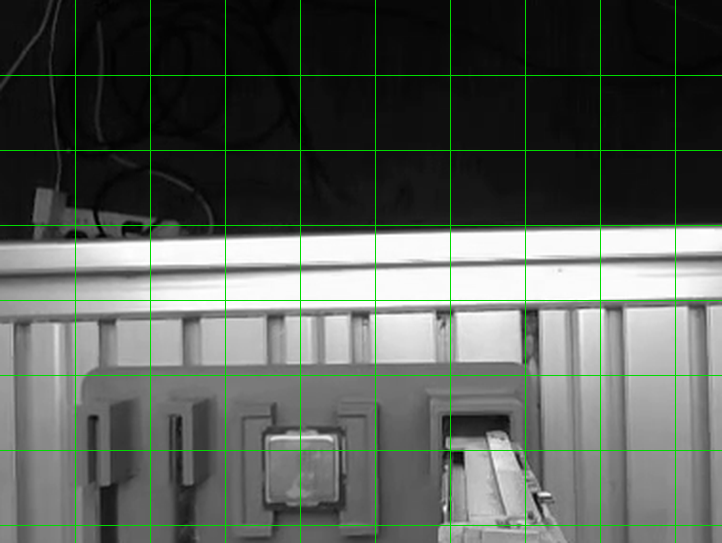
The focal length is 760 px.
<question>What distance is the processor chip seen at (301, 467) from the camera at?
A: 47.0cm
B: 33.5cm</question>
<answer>B</answer>
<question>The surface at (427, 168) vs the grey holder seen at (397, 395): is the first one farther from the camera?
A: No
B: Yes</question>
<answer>B</answer>
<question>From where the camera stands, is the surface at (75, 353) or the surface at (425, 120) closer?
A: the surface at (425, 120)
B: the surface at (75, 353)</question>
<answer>B</answer>
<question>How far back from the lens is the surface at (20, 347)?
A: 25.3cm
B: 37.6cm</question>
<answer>B</answer>
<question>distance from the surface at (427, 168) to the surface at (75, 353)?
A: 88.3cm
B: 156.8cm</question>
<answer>A</answer>
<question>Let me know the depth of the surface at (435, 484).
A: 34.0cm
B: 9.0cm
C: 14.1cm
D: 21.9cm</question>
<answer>A</answer>
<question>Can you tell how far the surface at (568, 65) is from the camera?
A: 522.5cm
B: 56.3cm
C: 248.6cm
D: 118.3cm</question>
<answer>D</answer>
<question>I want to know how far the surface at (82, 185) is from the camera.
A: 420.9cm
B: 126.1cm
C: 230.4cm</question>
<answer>B</answer>
